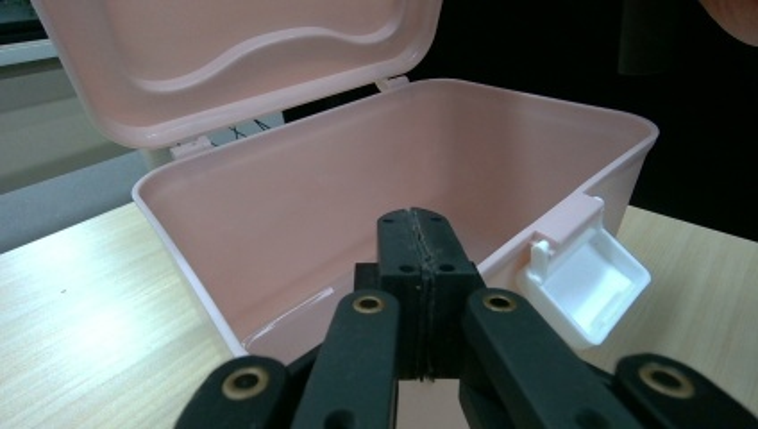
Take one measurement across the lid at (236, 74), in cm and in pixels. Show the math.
True size ≈ 19.3 cm
Endpoints: (68, 74), (399, 74)
Apparent size = 399 − 68 = 331 px
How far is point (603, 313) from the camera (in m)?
0.132
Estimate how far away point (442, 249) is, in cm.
8.9
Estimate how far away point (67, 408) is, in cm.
22.6
